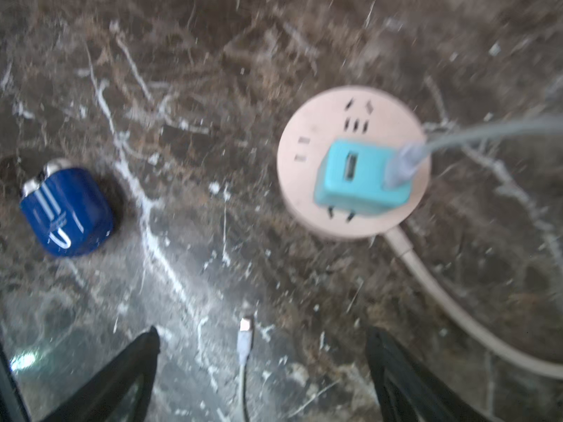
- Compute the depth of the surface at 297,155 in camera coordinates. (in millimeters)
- ~168 millimeters
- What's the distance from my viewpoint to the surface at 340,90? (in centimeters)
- ~17.5 centimeters
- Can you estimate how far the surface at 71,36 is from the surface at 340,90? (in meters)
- ~0.287 meters
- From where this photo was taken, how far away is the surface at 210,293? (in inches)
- ~7.1 inches
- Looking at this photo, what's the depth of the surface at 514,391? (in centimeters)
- ~16.4 centimeters
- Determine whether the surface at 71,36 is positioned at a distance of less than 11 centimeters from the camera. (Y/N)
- N
